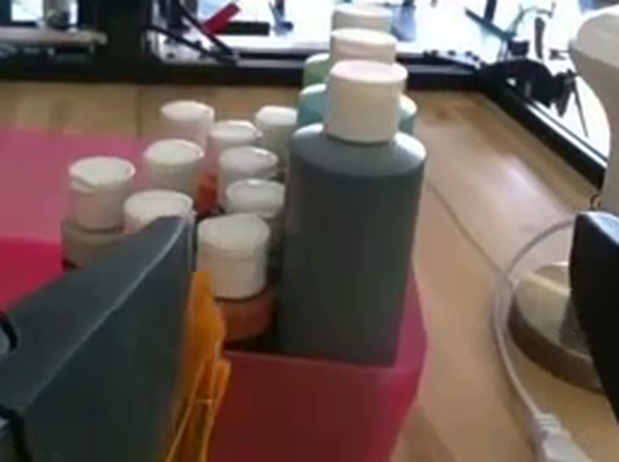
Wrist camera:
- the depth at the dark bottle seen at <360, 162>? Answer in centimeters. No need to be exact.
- 26 centimeters
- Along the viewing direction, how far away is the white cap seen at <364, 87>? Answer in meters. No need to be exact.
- 0.26 meters
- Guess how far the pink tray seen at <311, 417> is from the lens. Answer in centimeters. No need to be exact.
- 28 centimeters
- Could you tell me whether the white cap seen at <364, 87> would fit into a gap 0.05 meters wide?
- yes
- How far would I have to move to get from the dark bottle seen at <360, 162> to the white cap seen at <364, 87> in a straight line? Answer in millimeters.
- 25 millimeters
